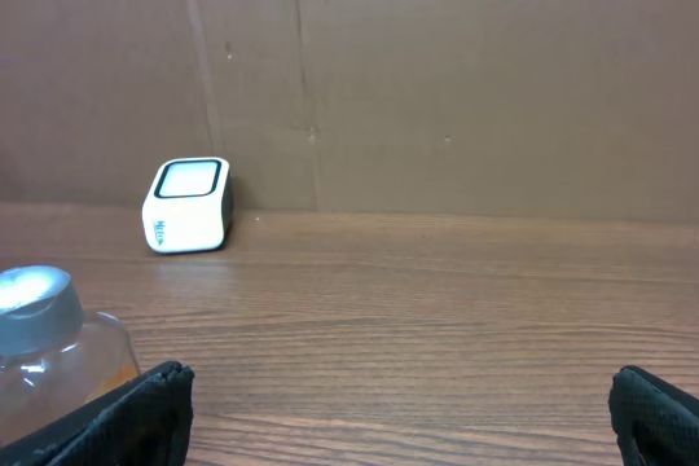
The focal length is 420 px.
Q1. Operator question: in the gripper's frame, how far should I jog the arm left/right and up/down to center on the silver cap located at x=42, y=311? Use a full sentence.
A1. The gripper should go 14.7 centimeters to the left and 2.6 centimeters down.

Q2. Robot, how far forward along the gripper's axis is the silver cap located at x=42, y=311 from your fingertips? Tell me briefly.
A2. Roughly 6.4 centimeters ahead of the tips.

